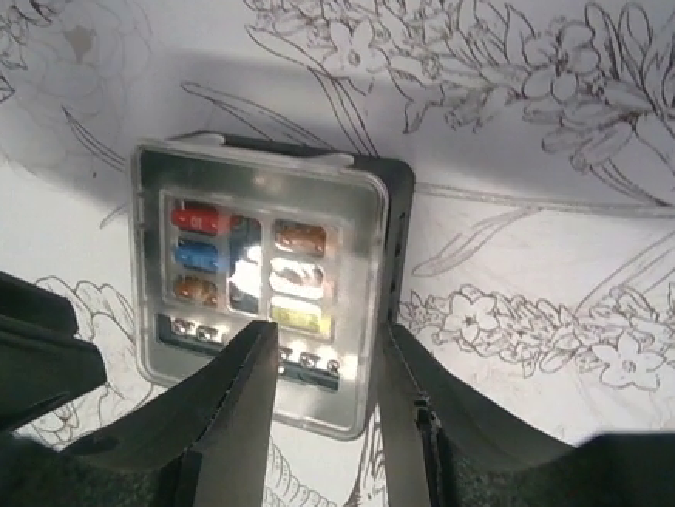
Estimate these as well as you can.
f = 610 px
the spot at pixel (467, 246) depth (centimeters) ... 20
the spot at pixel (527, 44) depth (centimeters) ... 17
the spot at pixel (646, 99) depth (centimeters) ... 17
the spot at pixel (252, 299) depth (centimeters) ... 19
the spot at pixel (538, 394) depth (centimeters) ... 21
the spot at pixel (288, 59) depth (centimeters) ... 20
